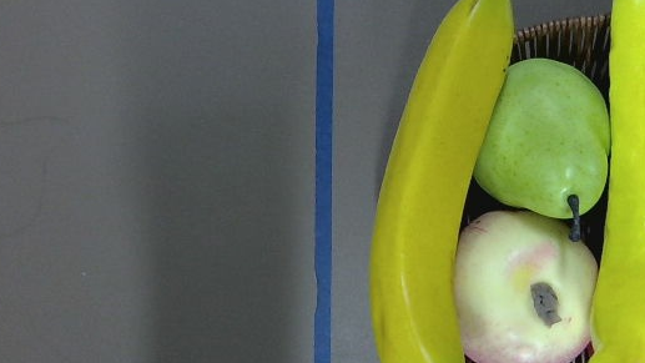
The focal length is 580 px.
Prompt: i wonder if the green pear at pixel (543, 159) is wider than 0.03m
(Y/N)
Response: Y

